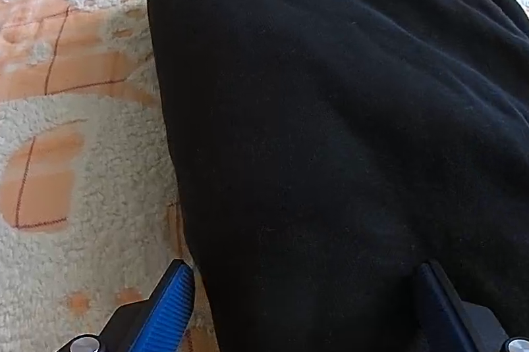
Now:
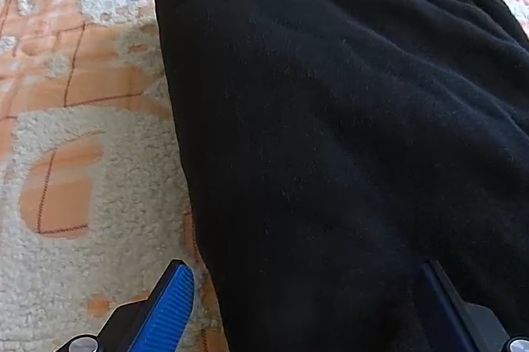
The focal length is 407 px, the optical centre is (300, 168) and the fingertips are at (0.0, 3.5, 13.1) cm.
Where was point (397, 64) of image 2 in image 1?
[409, 51]
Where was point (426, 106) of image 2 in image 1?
[441, 99]
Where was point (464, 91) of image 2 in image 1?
[478, 86]
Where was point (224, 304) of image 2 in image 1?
[215, 303]
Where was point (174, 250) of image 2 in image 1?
[157, 244]
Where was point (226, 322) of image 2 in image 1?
[218, 323]
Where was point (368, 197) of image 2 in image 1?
[375, 193]
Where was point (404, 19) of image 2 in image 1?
[414, 4]
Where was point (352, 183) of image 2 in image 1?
[359, 178]
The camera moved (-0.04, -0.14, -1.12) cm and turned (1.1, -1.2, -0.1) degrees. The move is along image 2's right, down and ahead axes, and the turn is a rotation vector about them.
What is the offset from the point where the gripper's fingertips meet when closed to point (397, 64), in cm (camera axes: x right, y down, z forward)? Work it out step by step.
Match in image 1: (409, 51)
Lens distortion: too large to triangulate
Depth ≈ 15.1 cm
Right of the camera ≈ 3.8 cm
Down from the camera ≈ -4.1 cm
Offset = (right, down, depth) - fingertips = (3.8, -4.1, 15.1) - (0.0, 3.5, 13.1) = (3.8, -7.6, 2.0) cm
Between the fingers? no
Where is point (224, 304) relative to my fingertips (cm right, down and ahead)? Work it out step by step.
Match in image 1: (215, 303)
Lens distortion: small
Corrected for the turn = (215, 303) rotated by (-1.1, 1.2, 0.1) degrees = (223, 311)
Disparity in y = 311 - 304 = 7 px, too small to triangulate
Depth ≈ 12.4 cm
Right of the camera ≈ -2.4 cm
Down from the camera ≈ 4.4 cm
Offset = (right, down, depth) - fingertips = (-2.4, 4.4, 12.4) - (0.0, 3.5, 13.1) = (-2.4, 0.9, -0.7) cm
Between the fingers? maybe
